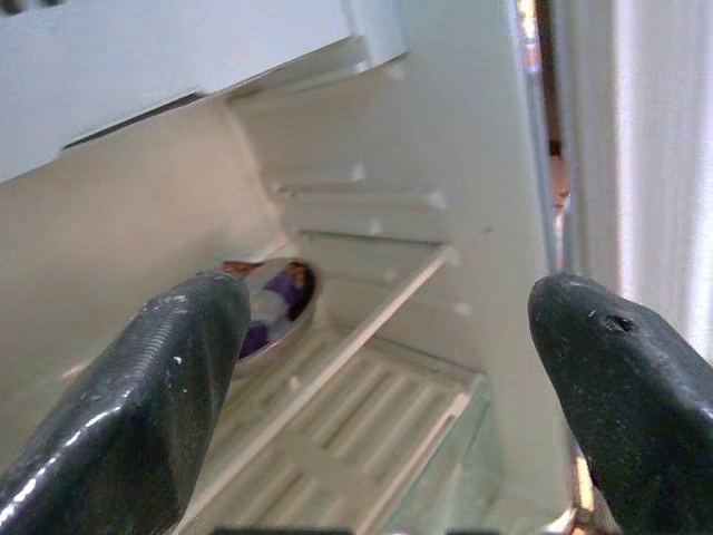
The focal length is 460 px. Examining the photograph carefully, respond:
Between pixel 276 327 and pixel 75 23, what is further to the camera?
pixel 276 327

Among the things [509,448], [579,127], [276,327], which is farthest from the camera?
[509,448]

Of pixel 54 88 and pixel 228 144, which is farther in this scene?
pixel 228 144

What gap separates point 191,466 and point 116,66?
194mm

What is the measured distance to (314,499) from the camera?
426 mm

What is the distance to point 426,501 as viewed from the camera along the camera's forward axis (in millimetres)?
470

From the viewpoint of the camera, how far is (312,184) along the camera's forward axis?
506mm

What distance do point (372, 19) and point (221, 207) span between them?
0.303 meters

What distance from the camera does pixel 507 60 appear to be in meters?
0.303

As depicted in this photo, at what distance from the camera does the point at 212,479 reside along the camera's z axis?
28.4 centimetres

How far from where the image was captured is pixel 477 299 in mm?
454

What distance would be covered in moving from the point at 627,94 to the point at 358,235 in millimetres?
297

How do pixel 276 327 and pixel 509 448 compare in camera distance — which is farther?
pixel 509 448

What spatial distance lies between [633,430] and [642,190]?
27.6 cm

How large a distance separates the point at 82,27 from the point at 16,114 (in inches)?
1.82

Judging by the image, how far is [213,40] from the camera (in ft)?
0.754

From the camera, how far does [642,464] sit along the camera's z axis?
0.215ft

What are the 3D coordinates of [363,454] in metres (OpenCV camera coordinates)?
(0.003, 0.188, 0.452)

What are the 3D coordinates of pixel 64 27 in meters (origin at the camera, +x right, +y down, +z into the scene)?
(-0.122, -0.098, 0.185)

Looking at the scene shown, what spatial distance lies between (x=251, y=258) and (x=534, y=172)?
1.161 ft

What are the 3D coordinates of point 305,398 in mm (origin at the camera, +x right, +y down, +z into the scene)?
(-40, 97, 330)

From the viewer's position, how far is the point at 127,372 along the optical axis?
0.198 ft

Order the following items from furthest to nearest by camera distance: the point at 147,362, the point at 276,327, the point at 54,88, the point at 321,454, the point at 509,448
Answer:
the point at 509,448
the point at 321,454
the point at 276,327
the point at 54,88
the point at 147,362
